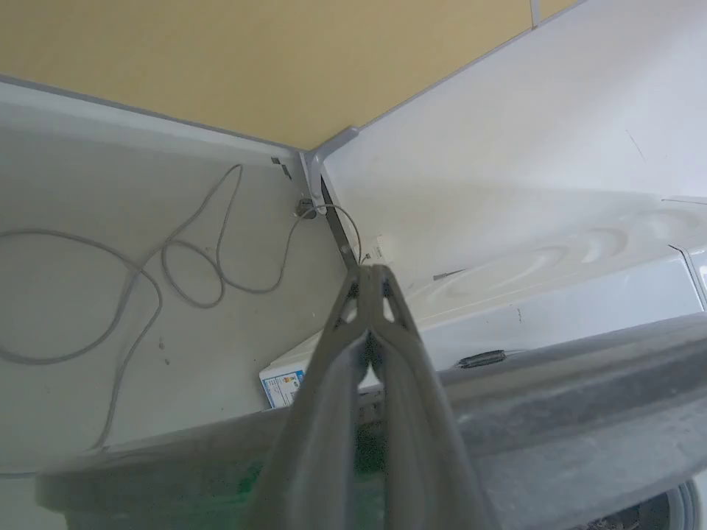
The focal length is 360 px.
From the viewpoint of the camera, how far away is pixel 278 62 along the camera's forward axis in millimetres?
631

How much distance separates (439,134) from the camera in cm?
101.1

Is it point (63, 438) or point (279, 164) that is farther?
point (279, 164)

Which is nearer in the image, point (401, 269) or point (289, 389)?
point (289, 389)

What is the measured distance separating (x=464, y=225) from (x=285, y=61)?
63.2 cm

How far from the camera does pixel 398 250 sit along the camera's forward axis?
113.3 centimetres

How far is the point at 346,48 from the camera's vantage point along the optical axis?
25.04 inches

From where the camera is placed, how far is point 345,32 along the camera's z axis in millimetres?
591

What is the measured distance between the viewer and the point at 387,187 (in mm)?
1119

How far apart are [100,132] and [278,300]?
0.497 metres

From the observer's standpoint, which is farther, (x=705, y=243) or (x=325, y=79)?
(x=325, y=79)

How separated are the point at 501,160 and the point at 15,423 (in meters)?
1.064

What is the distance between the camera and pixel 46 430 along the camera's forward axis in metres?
0.483

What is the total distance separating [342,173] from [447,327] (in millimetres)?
775

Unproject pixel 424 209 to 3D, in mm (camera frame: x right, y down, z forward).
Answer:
(211, -166, 1066)

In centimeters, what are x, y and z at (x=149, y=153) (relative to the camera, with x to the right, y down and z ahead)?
(-42.4, -23.3, 76.0)

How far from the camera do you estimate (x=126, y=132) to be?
0.731 m

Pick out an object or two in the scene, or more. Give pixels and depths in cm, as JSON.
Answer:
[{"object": "door", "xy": [230, 64], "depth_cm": 60.3}]
